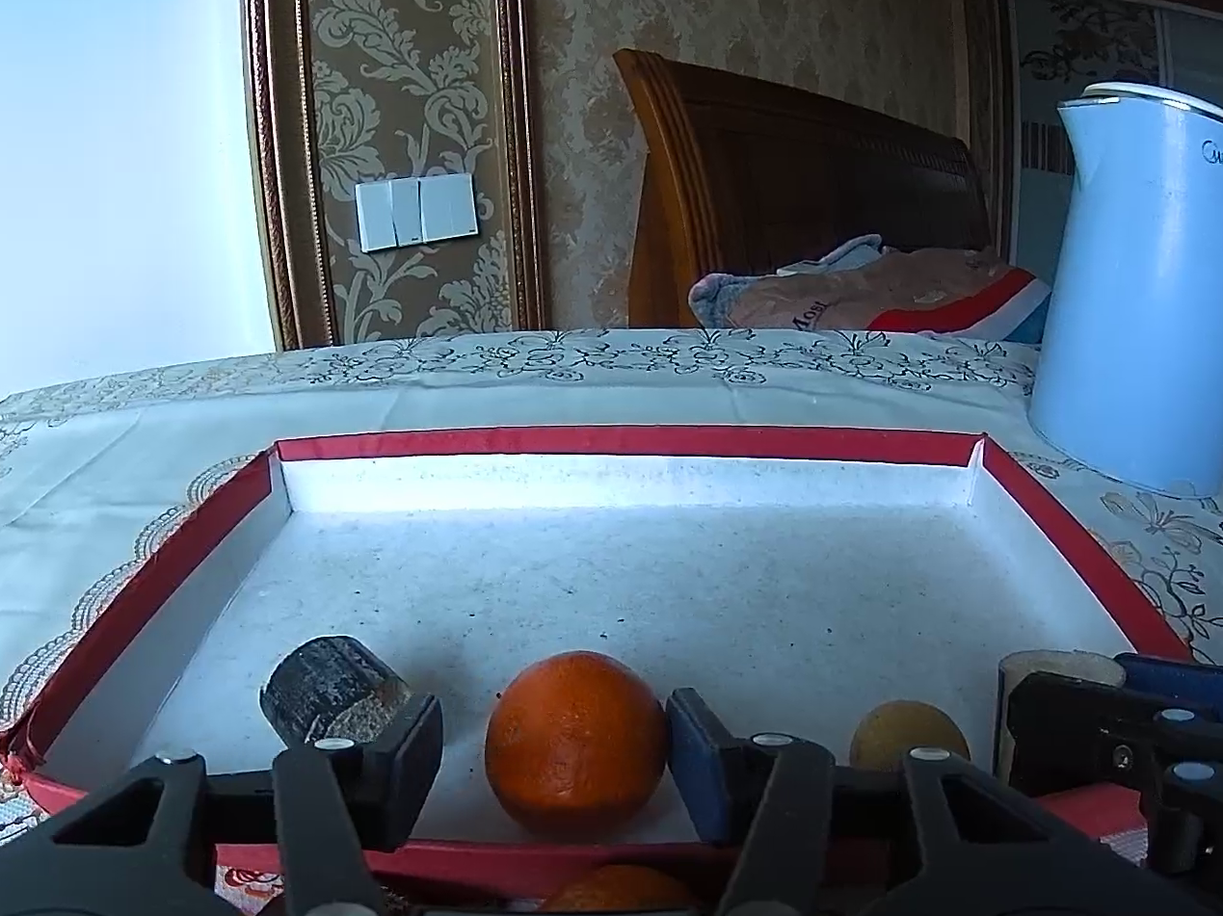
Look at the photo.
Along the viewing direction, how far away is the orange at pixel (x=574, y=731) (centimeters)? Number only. 13.0
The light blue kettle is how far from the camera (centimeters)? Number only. 28.0
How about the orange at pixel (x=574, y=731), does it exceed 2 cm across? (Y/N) Y
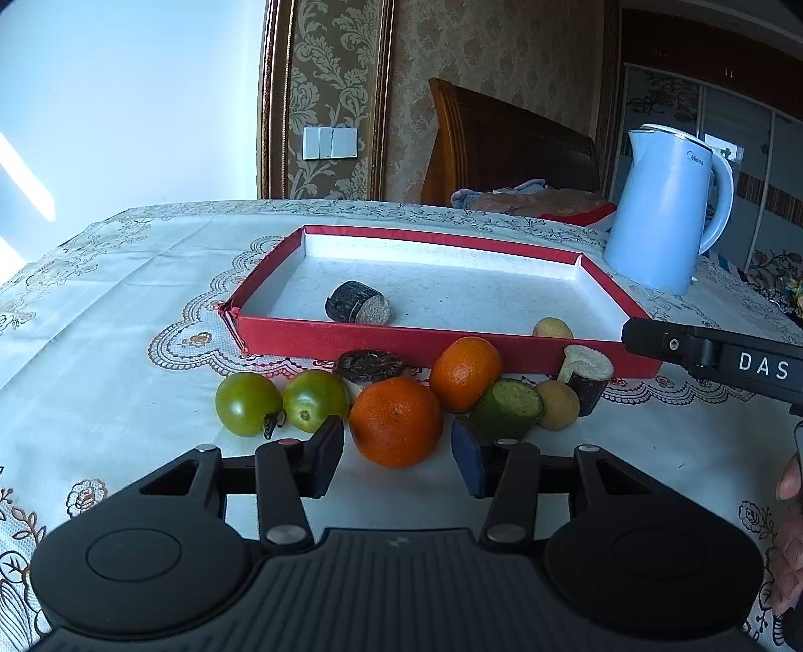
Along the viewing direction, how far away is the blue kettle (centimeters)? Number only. 41.3
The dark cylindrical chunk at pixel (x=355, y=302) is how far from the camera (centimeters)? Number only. 24.7
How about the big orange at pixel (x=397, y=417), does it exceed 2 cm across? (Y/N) Y
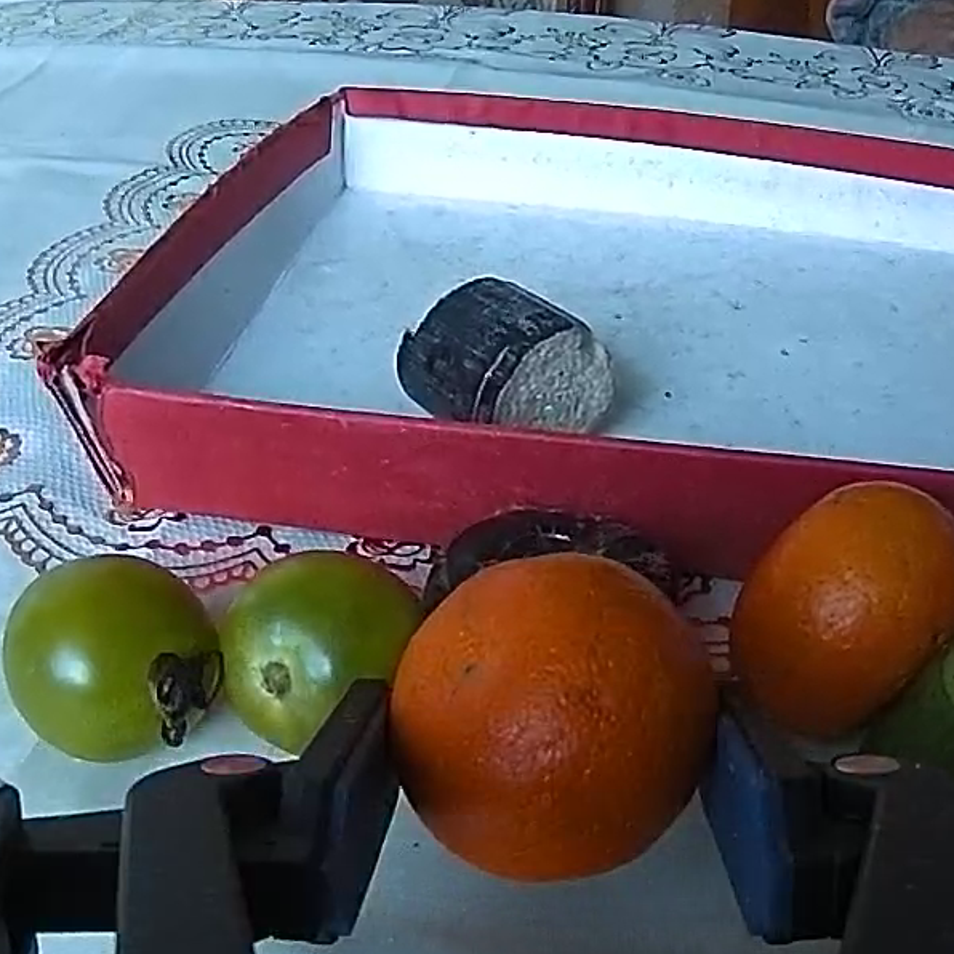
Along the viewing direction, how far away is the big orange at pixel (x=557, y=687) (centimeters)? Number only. 13.0
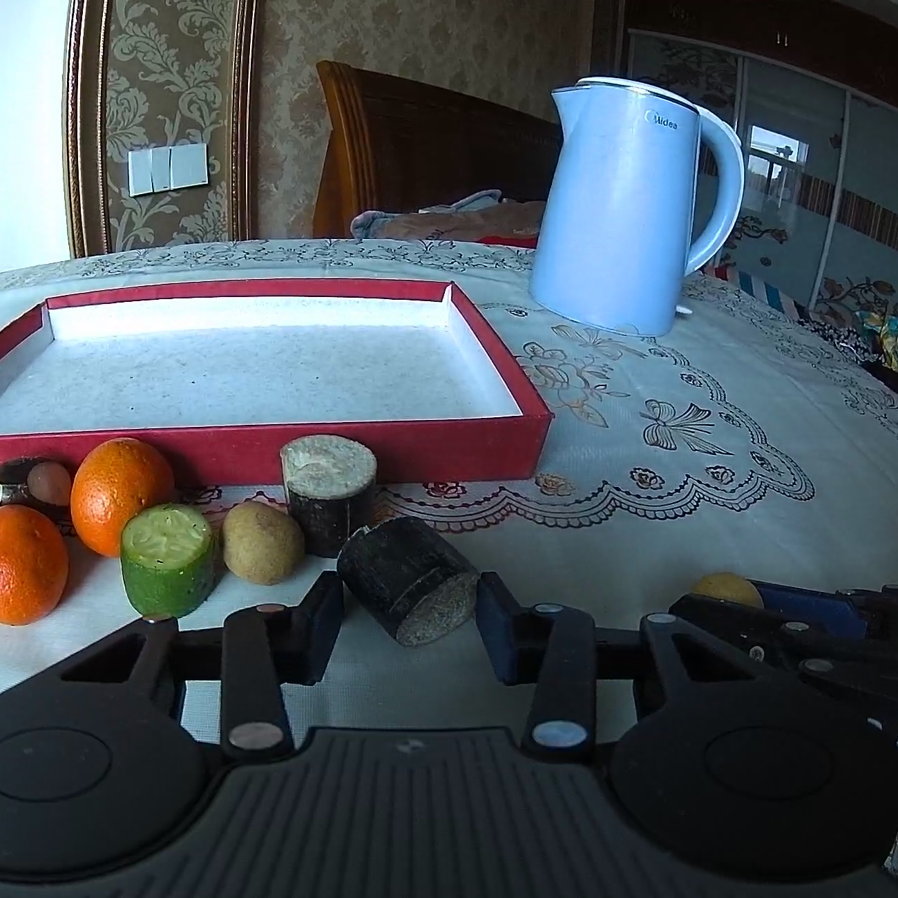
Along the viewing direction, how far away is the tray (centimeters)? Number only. 29.3
